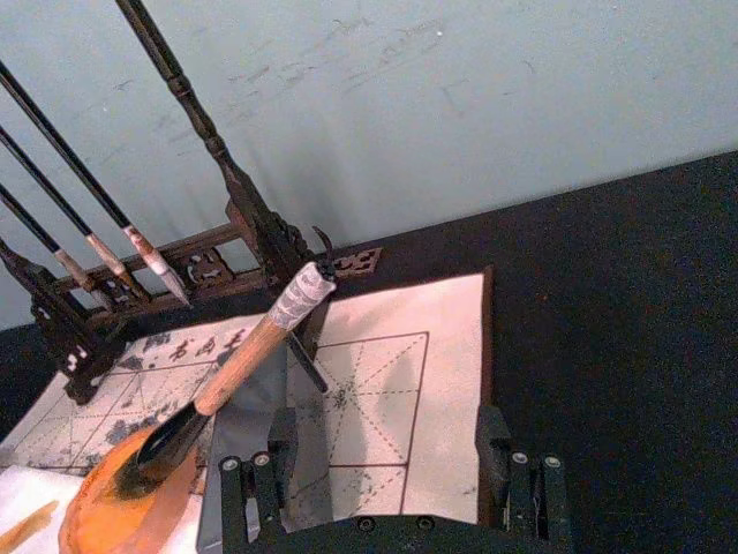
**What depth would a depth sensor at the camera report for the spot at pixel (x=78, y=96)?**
Approx. 42.6 cm.

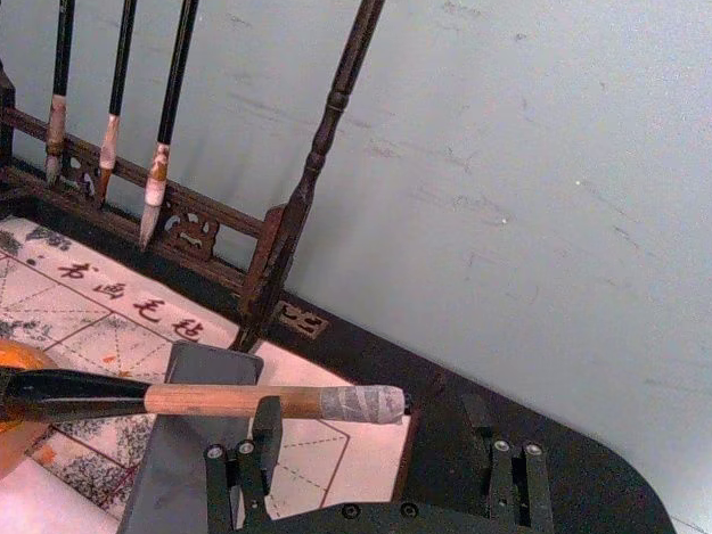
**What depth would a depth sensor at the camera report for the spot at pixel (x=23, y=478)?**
Approx. 21.4 cm.

